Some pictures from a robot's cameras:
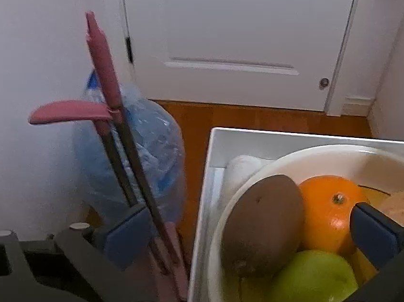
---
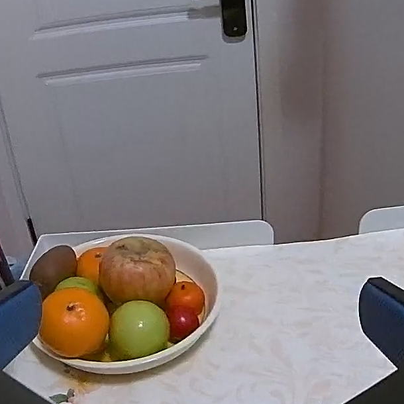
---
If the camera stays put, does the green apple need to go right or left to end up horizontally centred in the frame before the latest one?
Left.

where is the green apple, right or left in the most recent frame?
Left.

